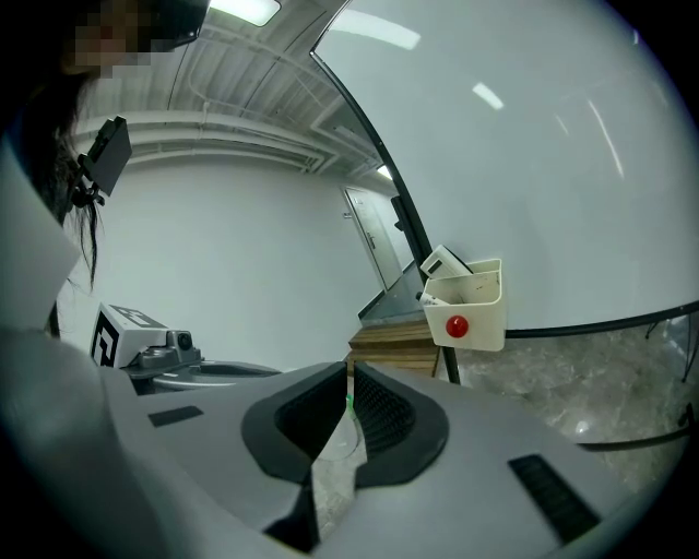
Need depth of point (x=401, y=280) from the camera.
about 3.41 m

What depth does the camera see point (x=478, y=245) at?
about 0.24 m

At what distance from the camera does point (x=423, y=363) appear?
about 1.25 m

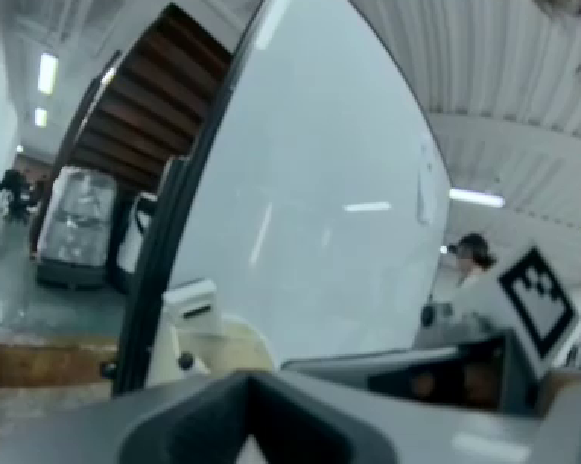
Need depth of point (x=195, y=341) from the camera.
about 0.21 m

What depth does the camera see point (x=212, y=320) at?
about 0.22 m

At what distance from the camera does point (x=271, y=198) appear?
about 0.33 m

